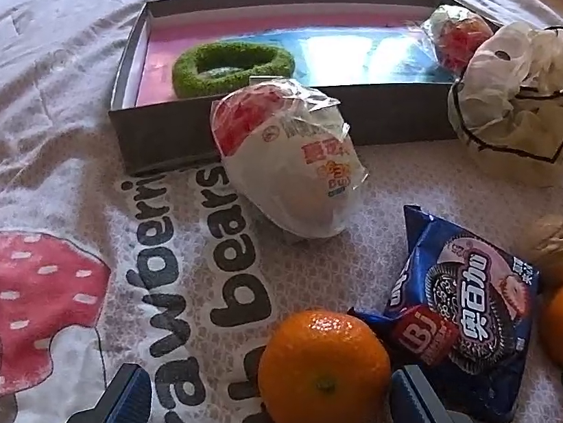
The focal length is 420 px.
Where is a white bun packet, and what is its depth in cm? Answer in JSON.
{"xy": [279, 134], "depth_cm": 14.4}
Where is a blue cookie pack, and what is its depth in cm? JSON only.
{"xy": [461, 299], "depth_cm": 13.2}
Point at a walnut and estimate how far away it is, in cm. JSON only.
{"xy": [553, 243], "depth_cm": 14.6}
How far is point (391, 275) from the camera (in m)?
0.160
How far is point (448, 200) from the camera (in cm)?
18.4
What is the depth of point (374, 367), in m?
0.114
